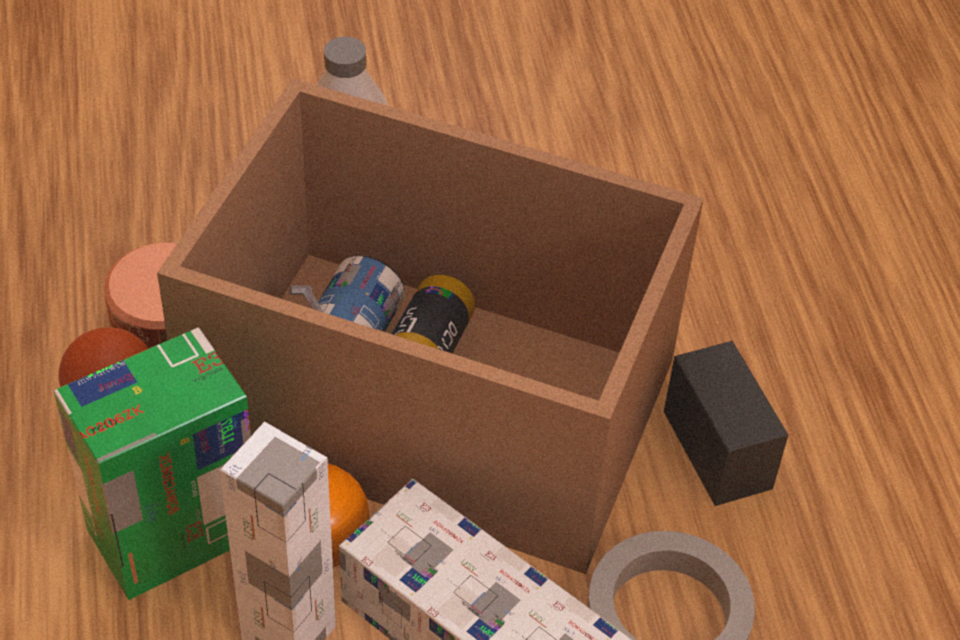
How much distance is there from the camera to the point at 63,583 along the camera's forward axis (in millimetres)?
1127

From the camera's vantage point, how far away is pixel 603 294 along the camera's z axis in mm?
1231

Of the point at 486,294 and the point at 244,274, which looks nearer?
the point at 244,274

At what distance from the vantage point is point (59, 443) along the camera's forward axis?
1.201m

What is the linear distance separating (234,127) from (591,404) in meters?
0.518

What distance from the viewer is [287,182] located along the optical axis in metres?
1.228

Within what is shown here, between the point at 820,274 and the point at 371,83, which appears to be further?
the point at 820,274

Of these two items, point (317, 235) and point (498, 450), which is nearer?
point (498, 450)

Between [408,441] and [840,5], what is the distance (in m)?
0.678

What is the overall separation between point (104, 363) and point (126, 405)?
14.2cm

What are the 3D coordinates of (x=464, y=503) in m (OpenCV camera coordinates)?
(-0.010, 0.122, 1.139)

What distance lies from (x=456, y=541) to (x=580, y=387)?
209 millimetres

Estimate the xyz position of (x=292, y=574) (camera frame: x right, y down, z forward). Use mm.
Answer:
(-110, 149, 1007)

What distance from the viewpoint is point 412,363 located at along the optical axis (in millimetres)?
1050

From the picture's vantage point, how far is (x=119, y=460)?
3.329ft

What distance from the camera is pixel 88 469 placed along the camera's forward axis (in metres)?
1.045

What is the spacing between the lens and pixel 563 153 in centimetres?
141.1
